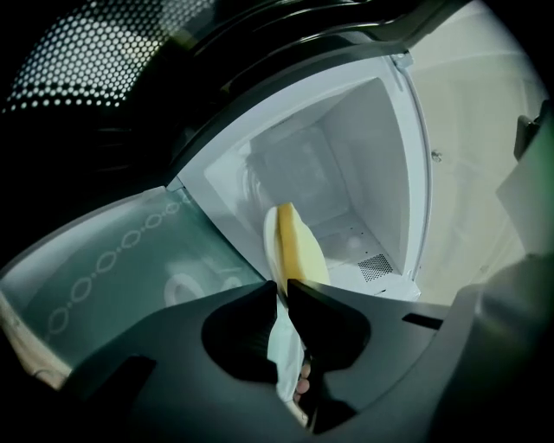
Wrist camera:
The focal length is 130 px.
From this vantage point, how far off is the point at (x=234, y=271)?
15.2 cm
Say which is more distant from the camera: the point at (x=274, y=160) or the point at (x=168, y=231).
the point at (x=274, y=160)
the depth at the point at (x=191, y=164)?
9.8 cm
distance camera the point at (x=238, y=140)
9.1 cm
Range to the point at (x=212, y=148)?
9.0 cm
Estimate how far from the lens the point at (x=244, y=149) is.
17.5 cm
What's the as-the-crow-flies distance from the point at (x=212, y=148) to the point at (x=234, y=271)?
13.7 cm
